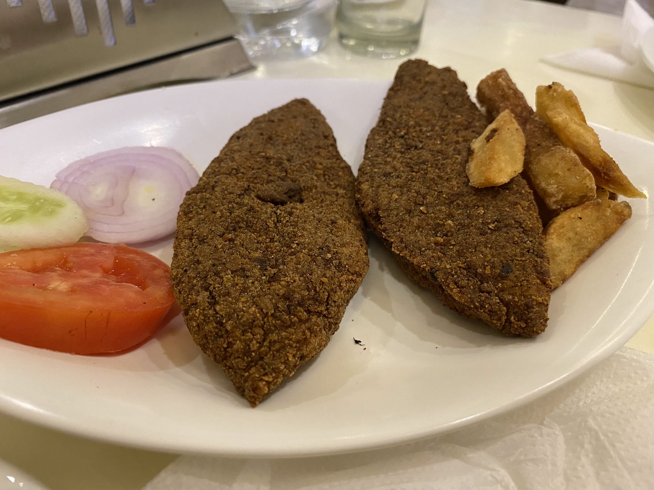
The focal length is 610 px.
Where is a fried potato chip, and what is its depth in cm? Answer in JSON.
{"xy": [539, 150], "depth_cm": 22.7}
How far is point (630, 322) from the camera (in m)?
0.188
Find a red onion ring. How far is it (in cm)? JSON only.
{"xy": [129, 192], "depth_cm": 24.2}
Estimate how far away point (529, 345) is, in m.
0.191
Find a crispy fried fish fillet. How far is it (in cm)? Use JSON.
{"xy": [270, 249], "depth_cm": 20.2}
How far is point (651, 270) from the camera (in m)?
0.201
